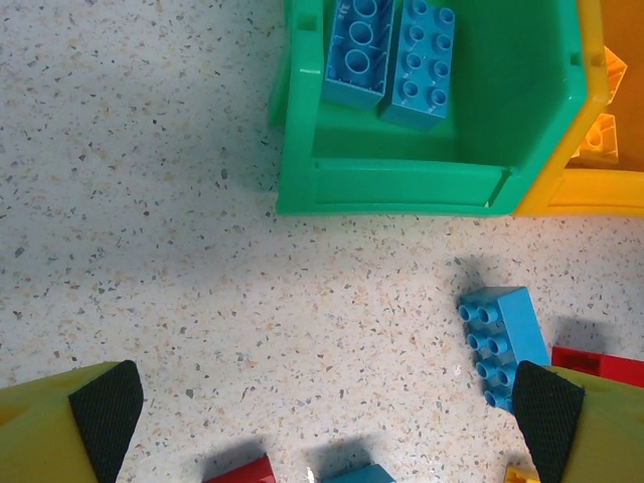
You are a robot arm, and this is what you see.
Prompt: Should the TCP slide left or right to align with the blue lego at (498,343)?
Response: right

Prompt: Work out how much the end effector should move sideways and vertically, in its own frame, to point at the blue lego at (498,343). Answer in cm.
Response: 8.4 cm to the right and 5.9 cm down

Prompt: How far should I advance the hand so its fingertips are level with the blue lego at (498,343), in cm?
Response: 8.1 cm

